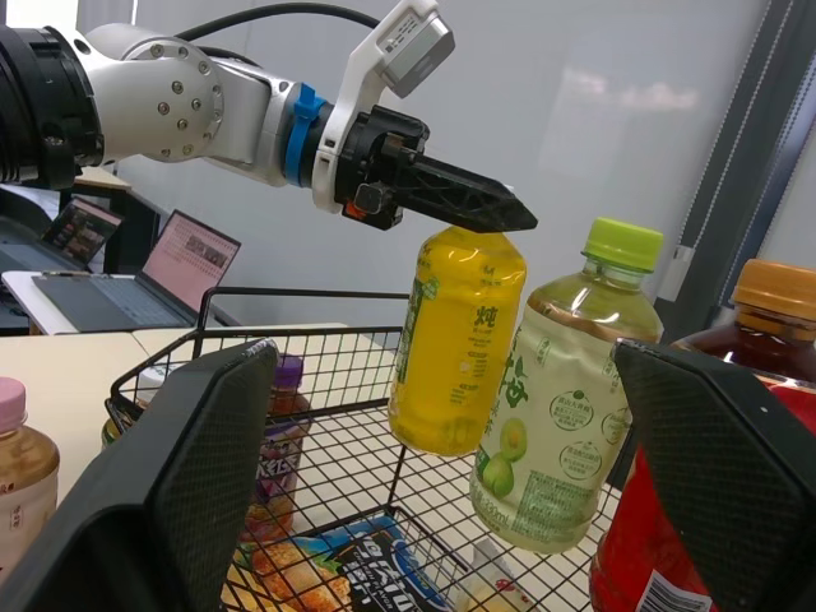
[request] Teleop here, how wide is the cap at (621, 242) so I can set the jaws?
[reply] Just about 16 mm.
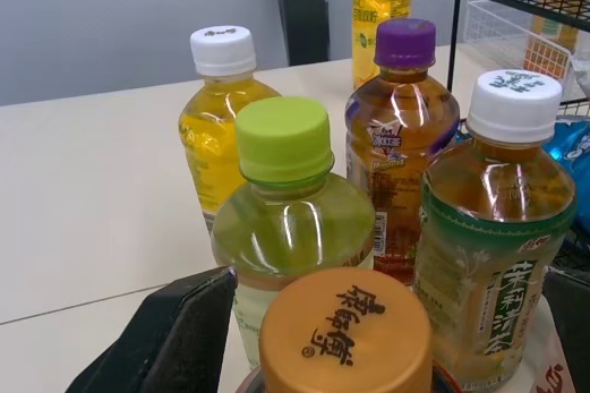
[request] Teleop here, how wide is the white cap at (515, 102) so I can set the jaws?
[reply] Just about 29 mm.
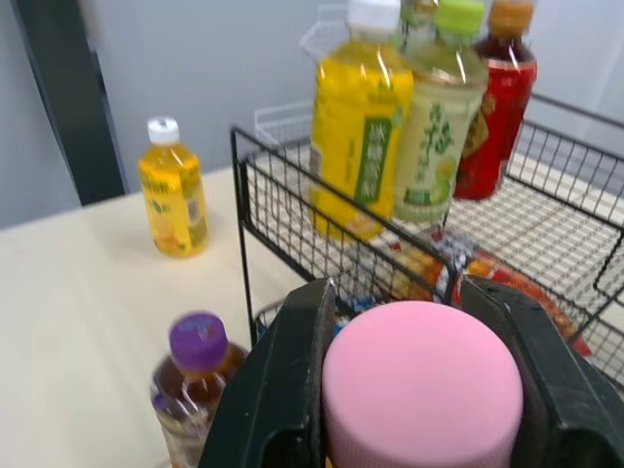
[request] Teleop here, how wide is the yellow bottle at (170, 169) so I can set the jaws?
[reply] Just about 57 mm.
